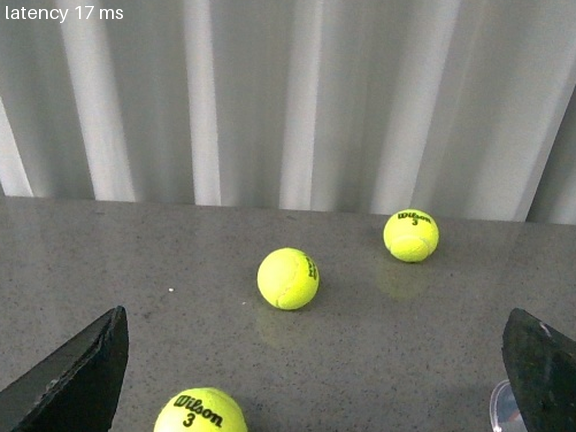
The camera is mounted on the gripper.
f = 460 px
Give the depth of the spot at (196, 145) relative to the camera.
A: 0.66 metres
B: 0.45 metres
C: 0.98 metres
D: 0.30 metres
A
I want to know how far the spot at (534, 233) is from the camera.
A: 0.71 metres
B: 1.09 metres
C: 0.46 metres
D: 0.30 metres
A
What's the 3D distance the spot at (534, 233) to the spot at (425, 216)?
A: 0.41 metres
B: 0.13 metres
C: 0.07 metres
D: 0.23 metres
D
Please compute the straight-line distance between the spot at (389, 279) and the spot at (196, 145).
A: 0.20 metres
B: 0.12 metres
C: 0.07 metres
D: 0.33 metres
D
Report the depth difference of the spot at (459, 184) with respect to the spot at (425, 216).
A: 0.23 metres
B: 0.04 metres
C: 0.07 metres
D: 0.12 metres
D
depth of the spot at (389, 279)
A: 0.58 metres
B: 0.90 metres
A
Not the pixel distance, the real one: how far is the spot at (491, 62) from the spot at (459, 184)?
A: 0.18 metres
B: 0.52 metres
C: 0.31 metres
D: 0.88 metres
A
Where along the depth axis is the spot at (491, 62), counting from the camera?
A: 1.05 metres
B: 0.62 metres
B
